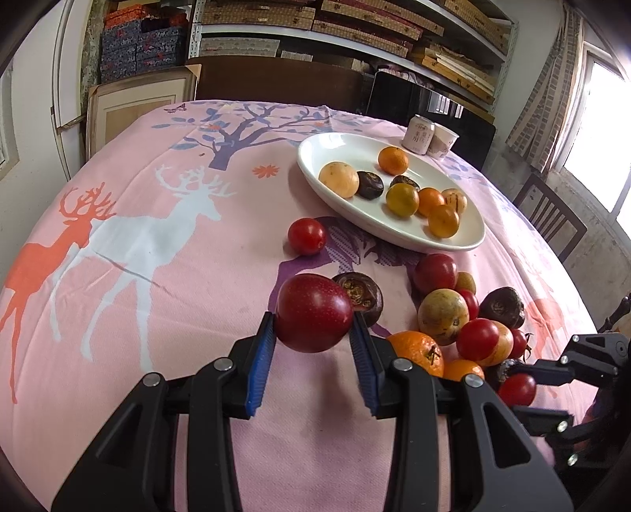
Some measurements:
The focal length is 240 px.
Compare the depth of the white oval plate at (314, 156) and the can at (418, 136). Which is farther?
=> the can
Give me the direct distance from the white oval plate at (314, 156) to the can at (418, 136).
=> 13.8 in
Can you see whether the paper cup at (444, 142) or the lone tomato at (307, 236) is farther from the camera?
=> the paper cup
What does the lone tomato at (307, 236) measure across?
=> 1.2 in
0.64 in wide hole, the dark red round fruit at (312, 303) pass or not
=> no
